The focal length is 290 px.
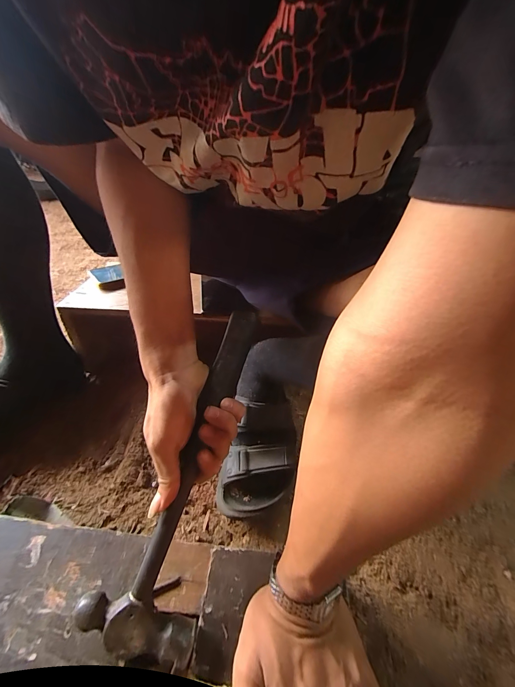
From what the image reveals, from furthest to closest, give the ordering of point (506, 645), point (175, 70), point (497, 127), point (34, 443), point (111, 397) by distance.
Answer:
point (111, 397) > point (34, 443) > point (506, 645) > point (175, 70) > point (497, 127)

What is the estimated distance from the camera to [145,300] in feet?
0.91

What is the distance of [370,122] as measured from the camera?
16.6 cm

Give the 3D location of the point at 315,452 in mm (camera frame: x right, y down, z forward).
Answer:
(32, 60, 161)

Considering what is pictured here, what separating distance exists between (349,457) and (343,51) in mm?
199

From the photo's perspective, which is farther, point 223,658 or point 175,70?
point 223,658

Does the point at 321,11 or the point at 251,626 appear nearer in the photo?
the point at 321,11

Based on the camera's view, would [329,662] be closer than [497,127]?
No

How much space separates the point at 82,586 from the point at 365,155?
42.9 centimetres

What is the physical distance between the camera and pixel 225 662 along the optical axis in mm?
239

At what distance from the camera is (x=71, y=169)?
0.39 m

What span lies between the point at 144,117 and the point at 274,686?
41.4 centimetres

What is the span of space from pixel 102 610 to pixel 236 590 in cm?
11.5

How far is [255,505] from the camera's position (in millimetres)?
379

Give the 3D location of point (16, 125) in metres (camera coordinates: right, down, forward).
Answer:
(-0.176, -0.159, 0.212)

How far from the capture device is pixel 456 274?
8.6cm

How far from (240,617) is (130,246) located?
0.36 meters

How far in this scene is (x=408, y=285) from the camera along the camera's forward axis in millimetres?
96

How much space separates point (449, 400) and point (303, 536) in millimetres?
146

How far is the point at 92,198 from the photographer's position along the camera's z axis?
428 mm

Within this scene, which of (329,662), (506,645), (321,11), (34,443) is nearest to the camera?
(321,11)

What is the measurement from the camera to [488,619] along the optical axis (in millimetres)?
298

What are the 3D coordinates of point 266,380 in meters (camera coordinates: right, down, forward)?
(0.014, 0.055, 0.432)
